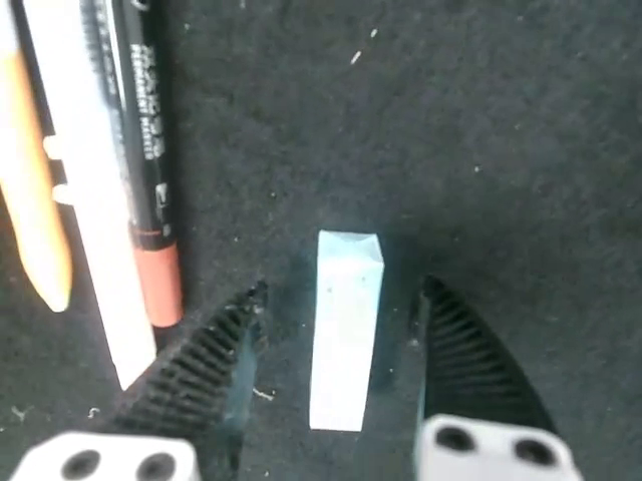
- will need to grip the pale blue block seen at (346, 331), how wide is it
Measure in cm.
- 1.6 cm.
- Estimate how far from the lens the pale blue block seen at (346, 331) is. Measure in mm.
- 122 mm.
